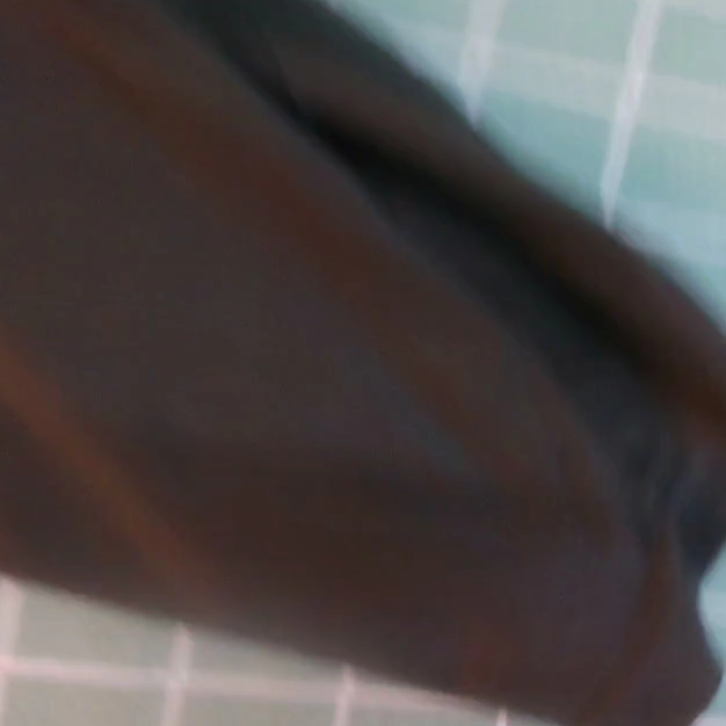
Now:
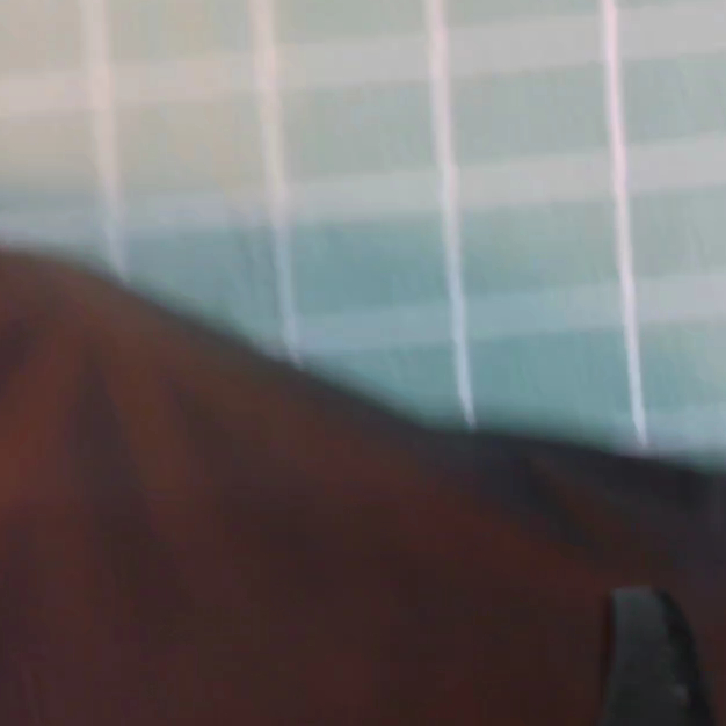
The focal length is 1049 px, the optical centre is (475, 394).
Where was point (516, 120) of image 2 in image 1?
out of view
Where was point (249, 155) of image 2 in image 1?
out of view
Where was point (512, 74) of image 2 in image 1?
out of view
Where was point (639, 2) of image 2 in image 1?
out of view
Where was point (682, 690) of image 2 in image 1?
on the gripper
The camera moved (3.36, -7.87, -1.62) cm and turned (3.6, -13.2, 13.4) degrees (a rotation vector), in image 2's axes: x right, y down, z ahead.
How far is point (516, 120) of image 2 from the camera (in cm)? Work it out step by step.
In image 1: out of view, so can't triangulate
Estimated depth ≈ 28.2 cm
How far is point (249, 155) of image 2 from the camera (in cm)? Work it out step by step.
In image 1: out of view, so can't triangulate
Estimated depth ≈ 28.8 cm
